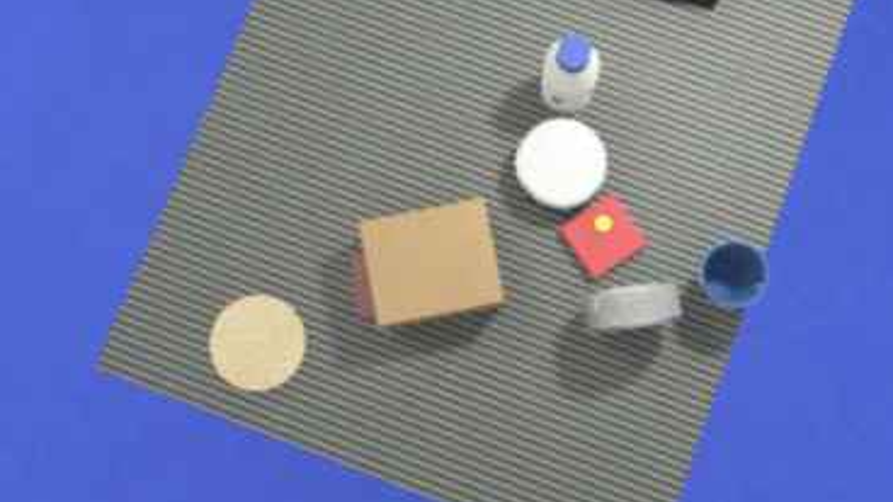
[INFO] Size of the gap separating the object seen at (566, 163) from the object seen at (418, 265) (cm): 3.9 cm
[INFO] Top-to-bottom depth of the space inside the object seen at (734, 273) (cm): 5.2 cm
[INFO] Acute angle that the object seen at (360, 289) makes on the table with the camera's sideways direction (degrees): 81°
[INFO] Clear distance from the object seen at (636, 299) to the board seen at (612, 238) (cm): 1.6 cm
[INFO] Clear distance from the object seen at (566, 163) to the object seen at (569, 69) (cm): 1.3 cm
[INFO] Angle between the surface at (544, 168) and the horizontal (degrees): 0°
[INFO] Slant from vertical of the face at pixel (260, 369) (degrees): 90°
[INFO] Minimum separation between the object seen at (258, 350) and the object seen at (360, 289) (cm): 5.4 cm
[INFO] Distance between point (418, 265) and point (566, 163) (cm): 16.6 cm
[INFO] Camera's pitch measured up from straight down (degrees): 9°
